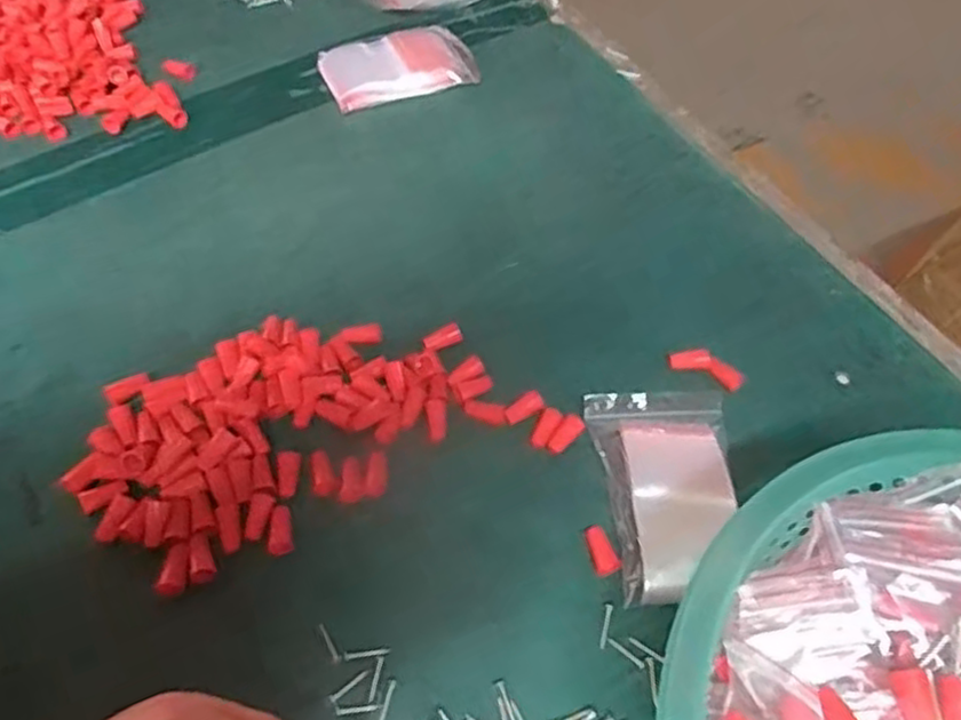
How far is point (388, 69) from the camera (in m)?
0.591
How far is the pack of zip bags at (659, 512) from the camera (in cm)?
40.3
